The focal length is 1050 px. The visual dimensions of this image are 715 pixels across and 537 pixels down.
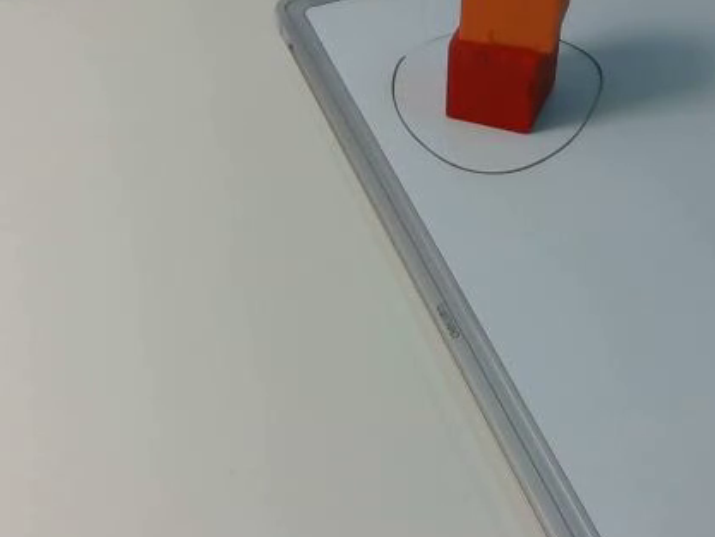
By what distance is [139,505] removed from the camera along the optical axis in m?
0.45

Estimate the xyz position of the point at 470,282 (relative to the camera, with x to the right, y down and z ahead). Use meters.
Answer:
(0.057, 0.007, 0.526)

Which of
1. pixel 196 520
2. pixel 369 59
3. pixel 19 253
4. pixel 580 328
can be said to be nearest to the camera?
pixel 196 520

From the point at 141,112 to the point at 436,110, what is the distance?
0.575 feet

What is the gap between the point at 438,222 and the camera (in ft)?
1.83

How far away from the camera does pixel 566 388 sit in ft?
1.57

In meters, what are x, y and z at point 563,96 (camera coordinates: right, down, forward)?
(0.120, -0.100, 0.625)

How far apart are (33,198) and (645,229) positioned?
32.9cm

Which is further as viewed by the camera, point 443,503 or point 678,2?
point 678,2

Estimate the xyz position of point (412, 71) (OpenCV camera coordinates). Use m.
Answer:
(0.033, -0.120, 0.649)

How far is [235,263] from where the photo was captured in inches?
21.44

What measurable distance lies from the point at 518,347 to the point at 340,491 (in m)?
0.11

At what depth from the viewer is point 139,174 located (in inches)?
23.45

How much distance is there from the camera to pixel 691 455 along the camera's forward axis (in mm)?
451

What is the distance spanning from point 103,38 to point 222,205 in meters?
0.18

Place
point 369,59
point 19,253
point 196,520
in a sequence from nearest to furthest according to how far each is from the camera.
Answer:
point 196,520
point 19,253
point 369,59

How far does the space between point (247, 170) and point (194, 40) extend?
0.443 ft

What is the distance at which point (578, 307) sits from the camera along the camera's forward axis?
1.677ft

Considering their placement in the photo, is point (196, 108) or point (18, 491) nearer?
point (18, 491)

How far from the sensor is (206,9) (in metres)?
0.71

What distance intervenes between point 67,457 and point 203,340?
0.09m

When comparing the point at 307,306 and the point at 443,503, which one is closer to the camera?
the point at 443,503

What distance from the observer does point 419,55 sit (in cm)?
65.9
